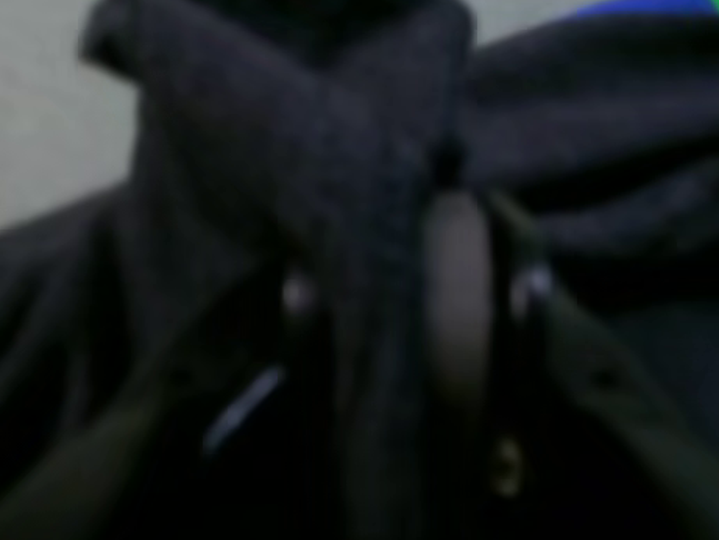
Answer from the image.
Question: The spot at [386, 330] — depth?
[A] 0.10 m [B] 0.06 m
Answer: [A]

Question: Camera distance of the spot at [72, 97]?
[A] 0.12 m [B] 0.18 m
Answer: [B]

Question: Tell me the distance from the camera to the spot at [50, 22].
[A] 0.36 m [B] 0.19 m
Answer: [B]

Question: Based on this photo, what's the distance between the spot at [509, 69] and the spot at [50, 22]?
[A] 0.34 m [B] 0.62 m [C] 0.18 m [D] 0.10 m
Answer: [D]

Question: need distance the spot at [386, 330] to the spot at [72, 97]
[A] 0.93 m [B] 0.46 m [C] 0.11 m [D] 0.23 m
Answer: [C]

